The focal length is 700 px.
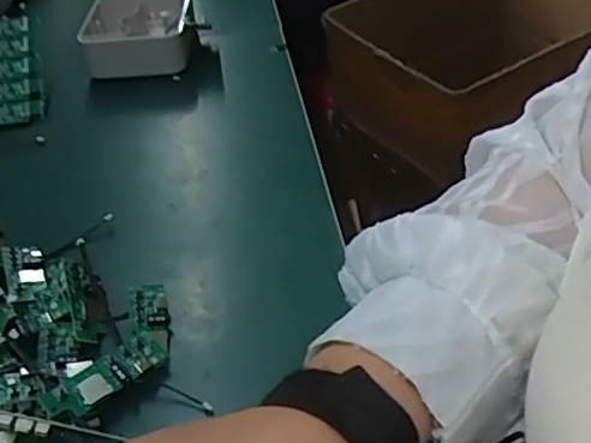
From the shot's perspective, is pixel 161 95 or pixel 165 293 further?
pixel 161 95

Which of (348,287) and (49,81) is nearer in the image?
(348,287)

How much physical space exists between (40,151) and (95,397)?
280mm

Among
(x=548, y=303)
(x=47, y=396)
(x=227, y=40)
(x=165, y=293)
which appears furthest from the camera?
(x=227, y=40)

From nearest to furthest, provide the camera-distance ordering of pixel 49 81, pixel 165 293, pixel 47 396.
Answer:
pixel 47 396 < pixel 165 293 < pixel 49 81

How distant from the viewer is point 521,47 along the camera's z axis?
3.515ft

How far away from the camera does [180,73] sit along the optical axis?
660mm

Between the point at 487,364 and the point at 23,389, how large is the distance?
0.249m

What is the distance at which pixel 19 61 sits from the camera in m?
0.645

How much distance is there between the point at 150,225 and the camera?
0.497m

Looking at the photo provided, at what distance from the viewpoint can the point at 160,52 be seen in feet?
2.111

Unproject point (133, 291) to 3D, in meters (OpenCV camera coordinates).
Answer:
(-0.102, 0.044, 0.439)

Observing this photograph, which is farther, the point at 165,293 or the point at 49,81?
the point at 49,81

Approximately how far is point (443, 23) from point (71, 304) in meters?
0.729

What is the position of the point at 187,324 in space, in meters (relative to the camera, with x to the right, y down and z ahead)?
(-0.067, 0.065, 0.438)

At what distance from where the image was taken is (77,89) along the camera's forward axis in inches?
25.76

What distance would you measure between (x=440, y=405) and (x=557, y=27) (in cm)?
95.4

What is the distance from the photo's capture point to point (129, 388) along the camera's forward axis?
0.385 metres

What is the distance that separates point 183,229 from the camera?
49.8cm

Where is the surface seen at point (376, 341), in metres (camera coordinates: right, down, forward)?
(0.032, 0.047, 0.276)

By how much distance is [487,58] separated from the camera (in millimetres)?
1054

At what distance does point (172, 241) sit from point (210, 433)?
251 millimetres

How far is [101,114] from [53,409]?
1.113 feet
